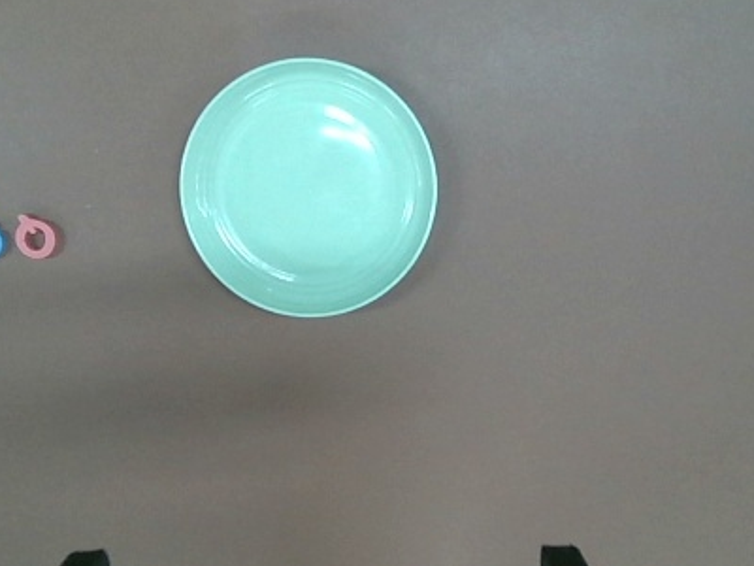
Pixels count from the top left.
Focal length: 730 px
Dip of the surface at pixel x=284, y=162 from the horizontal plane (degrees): 1
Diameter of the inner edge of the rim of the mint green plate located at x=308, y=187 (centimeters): 19
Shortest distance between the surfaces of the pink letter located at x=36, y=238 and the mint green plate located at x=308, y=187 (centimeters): 11
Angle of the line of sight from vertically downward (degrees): 10
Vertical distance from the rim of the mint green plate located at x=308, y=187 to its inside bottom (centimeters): 2
